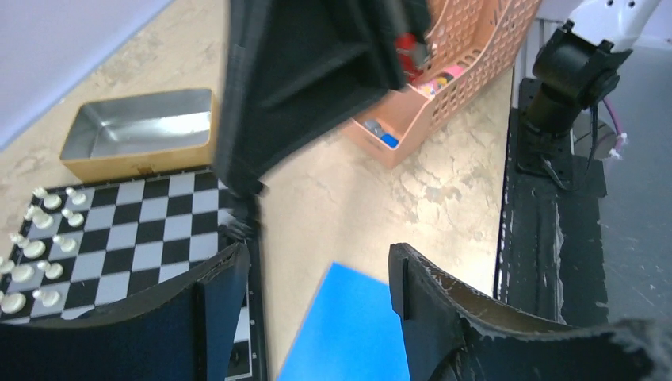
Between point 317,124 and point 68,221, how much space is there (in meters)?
0.415

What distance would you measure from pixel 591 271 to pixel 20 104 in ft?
2.728

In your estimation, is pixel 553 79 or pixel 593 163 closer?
pixel 553 79

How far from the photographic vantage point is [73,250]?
388 mm

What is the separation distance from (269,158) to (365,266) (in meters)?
0.276

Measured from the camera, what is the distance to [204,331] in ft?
0.317

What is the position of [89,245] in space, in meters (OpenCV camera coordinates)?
(-0.293, 0.060, 0.392)

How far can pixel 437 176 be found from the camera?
0.462m

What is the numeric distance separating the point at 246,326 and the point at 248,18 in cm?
30.3

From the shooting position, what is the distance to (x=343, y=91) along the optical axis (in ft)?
0.485

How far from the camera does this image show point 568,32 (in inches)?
15.19

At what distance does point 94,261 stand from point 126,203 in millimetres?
77

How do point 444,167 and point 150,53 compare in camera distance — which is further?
point 150,53

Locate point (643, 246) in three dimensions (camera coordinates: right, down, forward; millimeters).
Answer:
(352, 61, 393)

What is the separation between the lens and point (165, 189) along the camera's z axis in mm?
435

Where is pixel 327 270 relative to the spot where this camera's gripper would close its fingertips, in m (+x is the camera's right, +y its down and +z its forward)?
(-0.007, 0.058, 0.223)

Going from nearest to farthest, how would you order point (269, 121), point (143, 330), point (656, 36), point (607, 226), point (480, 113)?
1. point (143, 330)
2. point (269, 121)
3. point (607, 226)
4. point (480, 113)
5. point (656, 36)

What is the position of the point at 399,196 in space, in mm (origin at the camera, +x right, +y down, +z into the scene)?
(77, 3, 446)

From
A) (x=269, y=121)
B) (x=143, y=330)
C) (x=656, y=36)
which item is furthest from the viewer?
(x=656, y=36)

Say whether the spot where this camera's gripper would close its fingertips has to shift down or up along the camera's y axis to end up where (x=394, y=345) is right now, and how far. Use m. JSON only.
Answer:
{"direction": "down", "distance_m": 0.124}

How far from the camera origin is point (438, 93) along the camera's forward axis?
42.7cm

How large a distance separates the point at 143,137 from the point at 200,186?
0.496 ft

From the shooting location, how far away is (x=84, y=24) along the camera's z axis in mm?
590

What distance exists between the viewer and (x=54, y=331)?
4.6 cm

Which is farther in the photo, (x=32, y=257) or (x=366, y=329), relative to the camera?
(x=32, y=257)

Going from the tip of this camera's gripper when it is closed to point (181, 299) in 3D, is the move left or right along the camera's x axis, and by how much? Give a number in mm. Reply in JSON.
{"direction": "left", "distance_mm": 32}

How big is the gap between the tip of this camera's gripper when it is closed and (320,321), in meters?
0.225
